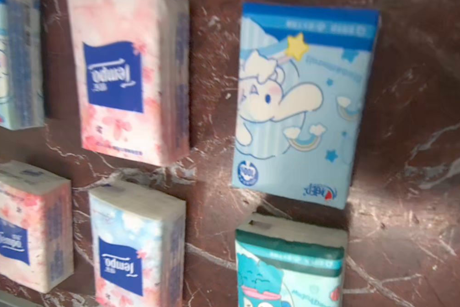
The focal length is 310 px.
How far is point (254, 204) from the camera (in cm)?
17.4
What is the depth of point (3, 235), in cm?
20.9
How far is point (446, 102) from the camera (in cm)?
13.0
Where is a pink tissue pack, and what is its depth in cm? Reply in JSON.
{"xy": [131, 29], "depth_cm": 13.6}
